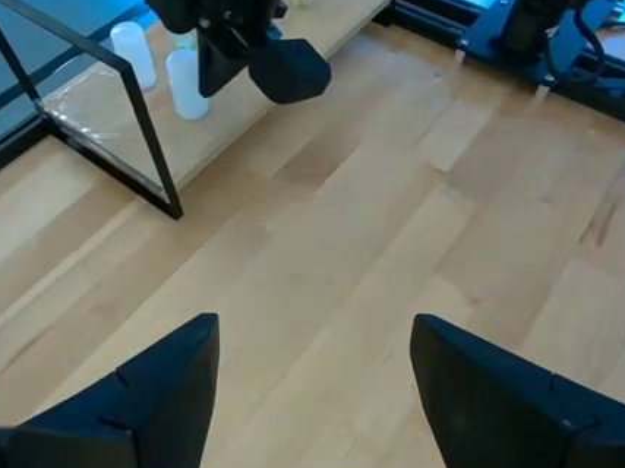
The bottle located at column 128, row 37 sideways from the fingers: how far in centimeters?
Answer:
left by 15.1 cm
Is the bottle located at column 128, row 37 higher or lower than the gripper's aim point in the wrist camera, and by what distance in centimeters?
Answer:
up by 10.3 cm
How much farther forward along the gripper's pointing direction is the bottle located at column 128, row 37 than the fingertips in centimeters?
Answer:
roughly 41.0 cm
